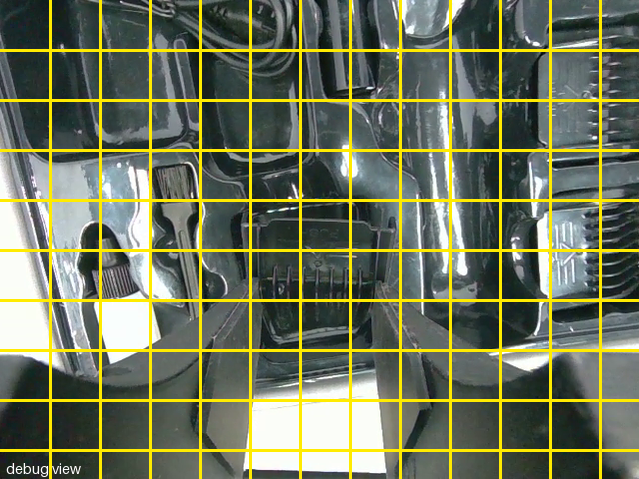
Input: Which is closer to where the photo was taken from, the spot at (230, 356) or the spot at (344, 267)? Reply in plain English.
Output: The spot at (230, 356) is closer.
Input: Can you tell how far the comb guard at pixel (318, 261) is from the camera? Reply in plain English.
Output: 15 cm or so.
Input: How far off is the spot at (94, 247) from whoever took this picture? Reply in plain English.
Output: 16 cm or so.
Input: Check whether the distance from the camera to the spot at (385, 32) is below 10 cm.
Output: No.
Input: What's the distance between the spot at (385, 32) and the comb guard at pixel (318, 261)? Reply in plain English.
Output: That's roughly 8 cm.
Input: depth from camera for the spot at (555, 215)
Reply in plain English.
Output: Close to 17 cm.
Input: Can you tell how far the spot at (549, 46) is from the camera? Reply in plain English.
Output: About 16 cm.
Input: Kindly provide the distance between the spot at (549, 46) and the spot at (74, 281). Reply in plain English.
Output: ~19 cm
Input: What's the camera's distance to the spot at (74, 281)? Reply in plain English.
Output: The spot at (74, 281) sits about 16 cm away.
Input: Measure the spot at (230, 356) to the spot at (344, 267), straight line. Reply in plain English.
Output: Straight line: 6 cm.
